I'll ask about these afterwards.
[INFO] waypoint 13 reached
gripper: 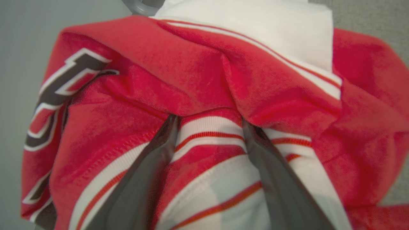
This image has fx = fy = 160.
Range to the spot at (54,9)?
It's 34.4 centimeters away.
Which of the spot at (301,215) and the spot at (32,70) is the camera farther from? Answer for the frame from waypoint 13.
The spot at (32,70), it's more distant.
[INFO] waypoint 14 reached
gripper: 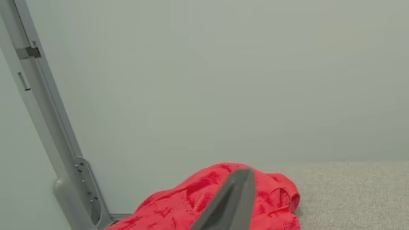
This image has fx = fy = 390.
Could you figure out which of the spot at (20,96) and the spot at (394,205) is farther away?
The spot at (20,96) is the farther one.
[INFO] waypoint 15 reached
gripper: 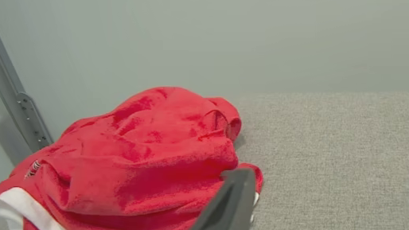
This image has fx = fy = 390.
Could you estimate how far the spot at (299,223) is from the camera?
The depth is 23.9 centimeters.
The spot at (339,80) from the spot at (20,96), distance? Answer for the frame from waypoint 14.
Around 58.7 centimeters, point to point.
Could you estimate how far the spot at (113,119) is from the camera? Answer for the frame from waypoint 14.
It's 93.0 centimeters away.
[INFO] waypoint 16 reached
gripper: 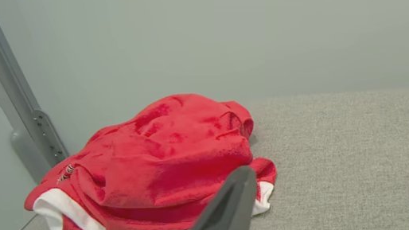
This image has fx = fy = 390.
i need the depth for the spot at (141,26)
Somewhere near 81.9 centimeters.
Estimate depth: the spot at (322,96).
It's roughly 43.9 centimeters from the lens.
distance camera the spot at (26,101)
Roughly 96.9 centimeters.
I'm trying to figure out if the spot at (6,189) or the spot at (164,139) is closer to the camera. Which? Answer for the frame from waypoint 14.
Should be the spot at (6,189).
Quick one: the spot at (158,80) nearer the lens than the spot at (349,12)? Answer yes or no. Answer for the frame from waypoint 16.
no
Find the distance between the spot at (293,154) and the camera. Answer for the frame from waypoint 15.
31.0 centimeters.
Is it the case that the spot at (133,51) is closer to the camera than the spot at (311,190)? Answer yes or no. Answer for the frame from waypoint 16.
no
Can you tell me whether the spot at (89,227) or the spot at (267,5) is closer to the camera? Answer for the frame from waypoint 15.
The spot at (89,227) is nearer the lens.
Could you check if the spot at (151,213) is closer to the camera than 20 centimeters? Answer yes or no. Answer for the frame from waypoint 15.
no
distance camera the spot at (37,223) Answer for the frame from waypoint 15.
The spot at (37,223) sits about 28.4 centimeters away.
